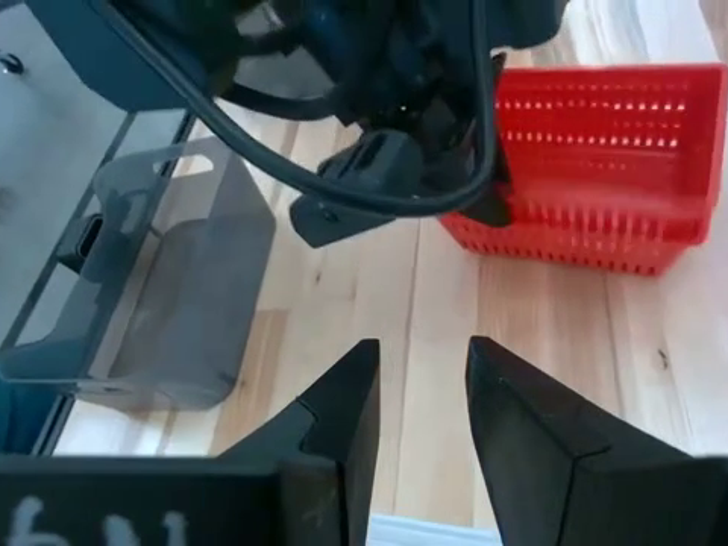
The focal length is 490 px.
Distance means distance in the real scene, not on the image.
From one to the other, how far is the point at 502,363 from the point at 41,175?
3270 mm

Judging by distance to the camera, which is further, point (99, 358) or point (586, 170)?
point (99, 358)

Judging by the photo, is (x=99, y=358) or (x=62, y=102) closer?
(x=99, y=358)

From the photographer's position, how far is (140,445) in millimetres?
356

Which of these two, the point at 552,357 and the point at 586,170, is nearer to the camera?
the point at 552,357

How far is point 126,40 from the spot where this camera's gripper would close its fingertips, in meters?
0.125

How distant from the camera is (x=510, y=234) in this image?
0.982 ft

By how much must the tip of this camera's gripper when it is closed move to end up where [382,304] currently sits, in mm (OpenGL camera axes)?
(1, -2, -240)

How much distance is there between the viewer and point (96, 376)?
39.8 centimetres

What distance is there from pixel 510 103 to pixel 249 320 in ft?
0.806

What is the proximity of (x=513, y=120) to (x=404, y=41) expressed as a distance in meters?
0.173

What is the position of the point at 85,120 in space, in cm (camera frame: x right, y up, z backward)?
(-163.9, 89.8, -292.9)

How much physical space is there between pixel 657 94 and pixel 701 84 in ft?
0.078

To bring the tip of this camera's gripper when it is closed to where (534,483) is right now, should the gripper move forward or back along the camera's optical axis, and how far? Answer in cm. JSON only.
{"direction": "back", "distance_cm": 3.9}

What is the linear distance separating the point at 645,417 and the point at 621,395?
1.6 centimetres

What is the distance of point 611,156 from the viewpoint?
1.097ft

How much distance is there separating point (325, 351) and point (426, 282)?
8.5 centimetres

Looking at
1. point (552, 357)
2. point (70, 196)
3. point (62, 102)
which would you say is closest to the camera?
point (552, 357)

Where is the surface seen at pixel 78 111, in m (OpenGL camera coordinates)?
(-1.734, 0.980, -3.017)

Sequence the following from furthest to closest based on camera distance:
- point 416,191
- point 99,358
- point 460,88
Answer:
point 99,358 > point 460,88 > point 416,191

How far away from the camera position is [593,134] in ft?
1.091

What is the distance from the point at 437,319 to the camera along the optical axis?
32.7cm

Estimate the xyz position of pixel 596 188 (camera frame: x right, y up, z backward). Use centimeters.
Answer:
(15.6, 5.6, -32.7)

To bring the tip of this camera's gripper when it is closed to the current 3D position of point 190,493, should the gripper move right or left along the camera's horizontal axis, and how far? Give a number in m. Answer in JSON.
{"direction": "left", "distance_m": 0.025}

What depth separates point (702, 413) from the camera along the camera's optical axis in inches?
9.68

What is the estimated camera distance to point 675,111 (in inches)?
11.71

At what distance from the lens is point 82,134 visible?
9.338 feet
